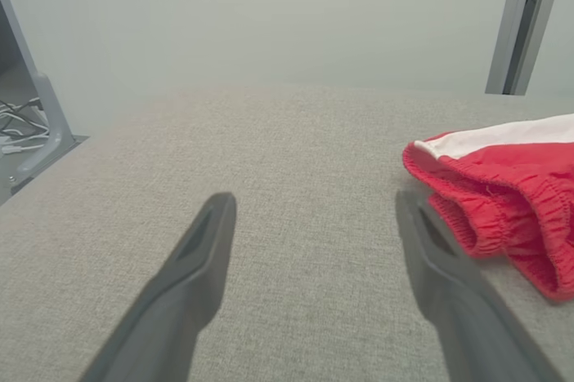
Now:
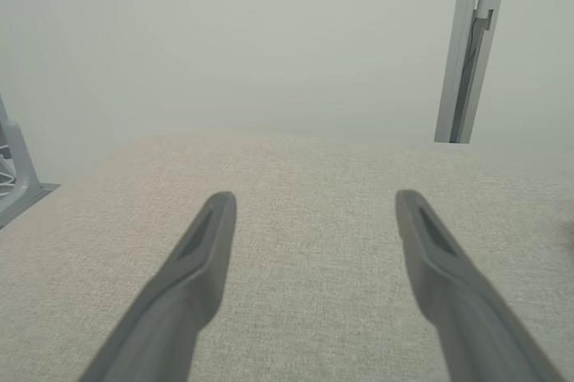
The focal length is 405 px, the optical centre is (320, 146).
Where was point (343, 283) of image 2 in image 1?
[390, 267]
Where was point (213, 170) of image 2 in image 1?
[240, 127]
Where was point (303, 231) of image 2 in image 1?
[342, 201]
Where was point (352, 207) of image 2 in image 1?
[397, 174]
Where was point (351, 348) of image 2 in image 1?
[402, 351]
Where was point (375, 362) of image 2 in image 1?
[432, 371]
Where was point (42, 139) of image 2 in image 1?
[71, 91]
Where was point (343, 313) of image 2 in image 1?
[392, 305]
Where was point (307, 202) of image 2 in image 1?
[346, 167]
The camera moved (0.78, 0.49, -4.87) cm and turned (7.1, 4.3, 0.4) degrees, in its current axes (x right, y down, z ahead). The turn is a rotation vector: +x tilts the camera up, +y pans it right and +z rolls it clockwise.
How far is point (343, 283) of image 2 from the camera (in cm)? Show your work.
Match in image 1: (390, 267)
Lens distortion: small
Without the rotation = (390, 267) rotated by (-7.1, -4.3, -0.4) degrees = (363, 322)
Parallax in y = 322 - 283 = 39 px
Pixels from centre = 322 - 146 = 176 px
Depth = (focal length * move down - pixels from centre * move ahead) / parallax = (405 * 0.49 - 176 * (-4.87)) / 39 = (198.45 - (-857.12)) / 39 = 1055.57 / 39 = 27.1 cm
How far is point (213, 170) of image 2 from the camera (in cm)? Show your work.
Match in image 1: (240, 127)
Lens distortion: small
Without the rotation = (240, 127) rotated by (-7.1, -4.3, -0.4) degrees = (208, 178)
Parallax in y = 178 - 170 = 8 px, too small to triangulate
Depth: about 42.3 cm
